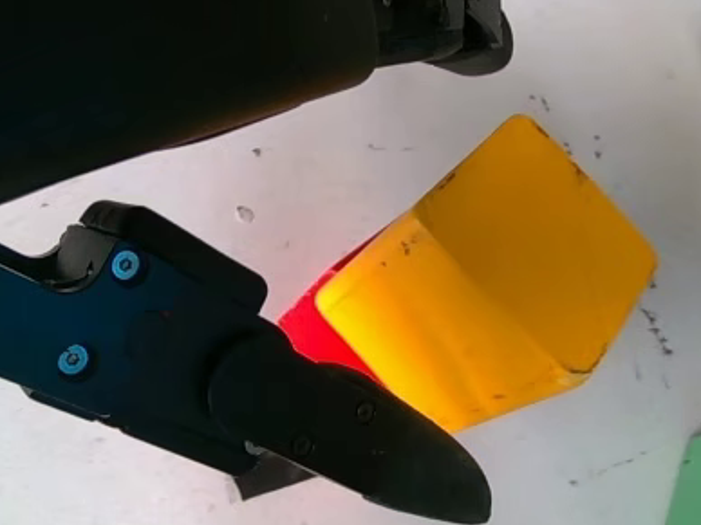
For this image, determine the depth of the surface at (362,210).

The surface at (362,210) is at a depth of 24.3 cm.

Are the camera and the surface at (700,219) separated by more than 15 cm? Return a boolean.

true

Tell me the distance between the camera and the surface at (114,498).

From the viewpoint of this photo, the surface at (114,498) is 18.2 cm away.

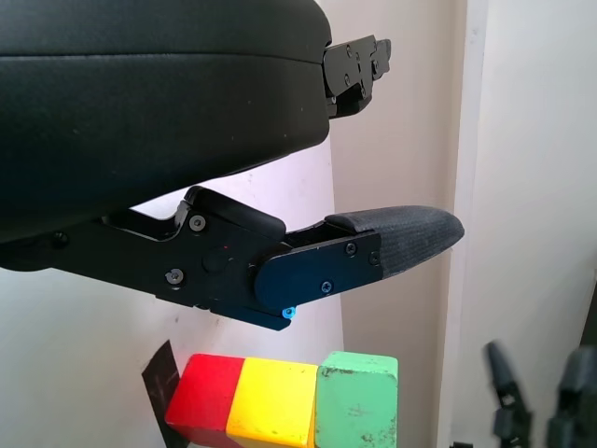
For this image, determine the depth of the surface at (24,425).

The surface at (24,425) is at a depth of 14.4 cm.

Are the camera and the surface at (382,29) separated by more than 59 cm? Return a boolean.

true

Tell me the distance between the camera and the surface at (441,33).

From the viewpoint of this photo, the surface at (441,33) is 77.3 cm away.

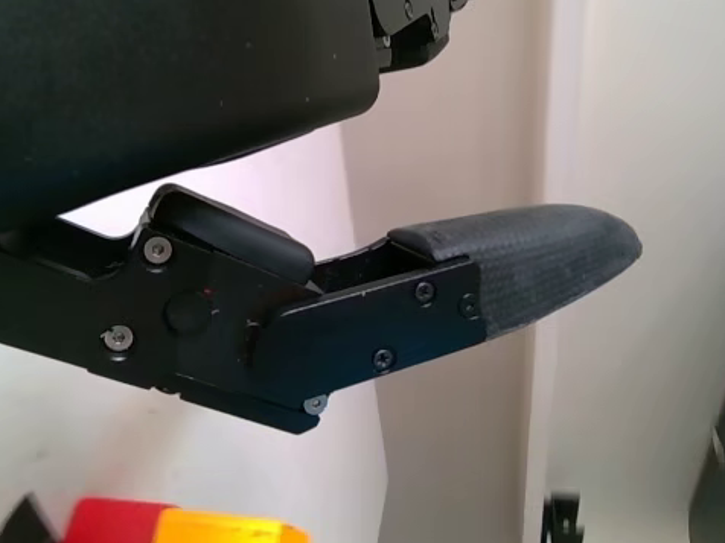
For this image, determine the depth of the surface at (648,412).

The surface at (648,412) is at a depth of 122.8 cm.

Are the camera and the surface at (55,499) separated by more than 10 cm? Return a boolean.

true

Tell me the distance between the camera and the surface at (573,400).

From the viewpoint of this photo, the surface at (573,400) is 122.9 cm away.

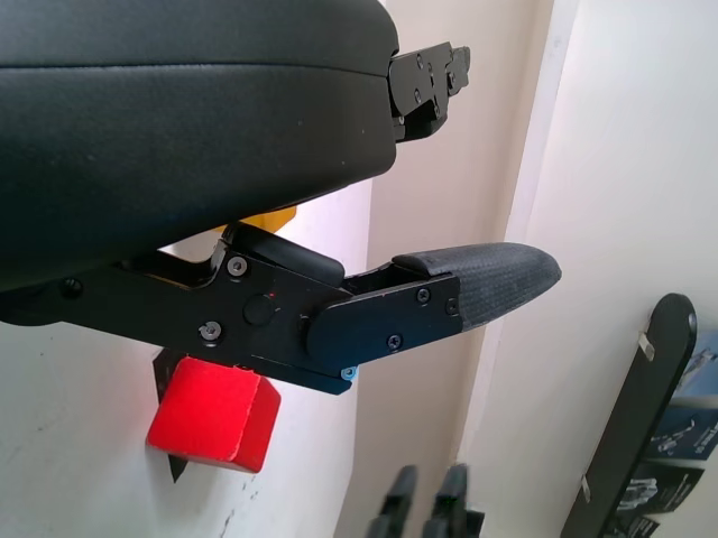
For this image, determine the depth of the surface at (715,265).

The surface at (715,265) is at a depth of 91.6 cm.

Are the camera and the surface at (143,472) separated by more than 52 cm? Return a boolean.

false

Tell me the distance between the camera and the surface at (48,475).

From the viewpoint of this photo, the surface at (48,475) is 15.6 cm away.

